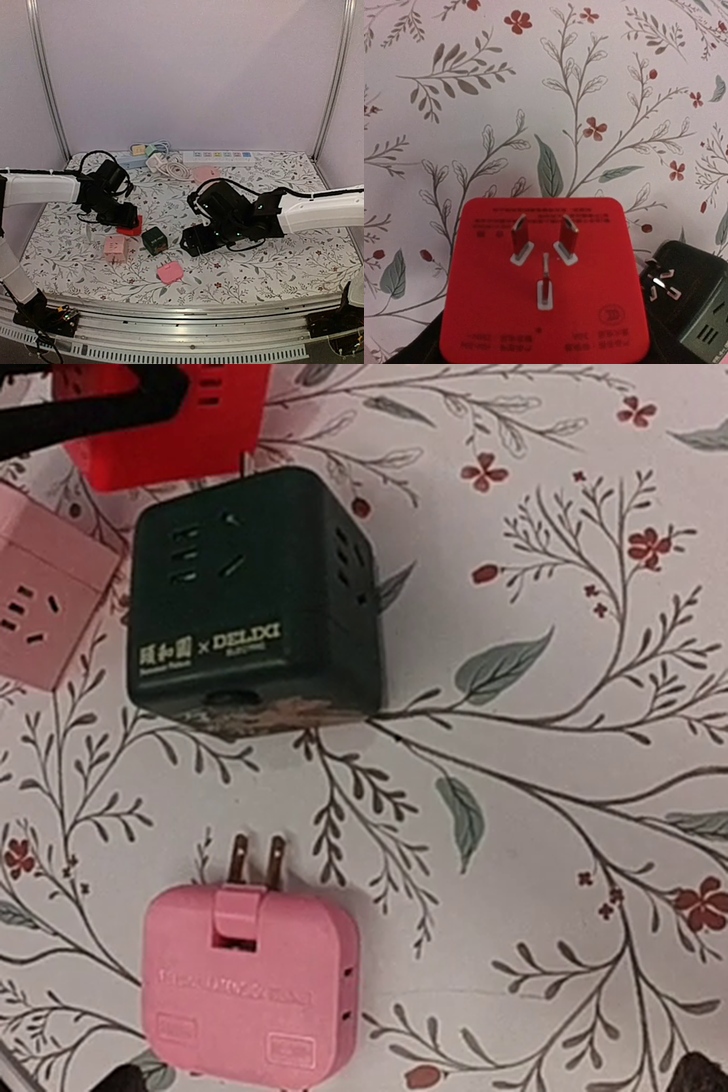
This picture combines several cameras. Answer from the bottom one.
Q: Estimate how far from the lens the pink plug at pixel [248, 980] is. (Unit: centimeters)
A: 19.3 cm
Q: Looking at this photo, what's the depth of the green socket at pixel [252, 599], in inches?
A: 6.6 in
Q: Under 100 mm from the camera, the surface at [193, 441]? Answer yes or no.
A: no
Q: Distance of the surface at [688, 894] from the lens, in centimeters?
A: 17.5 cm
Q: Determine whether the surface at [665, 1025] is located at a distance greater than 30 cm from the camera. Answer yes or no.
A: no
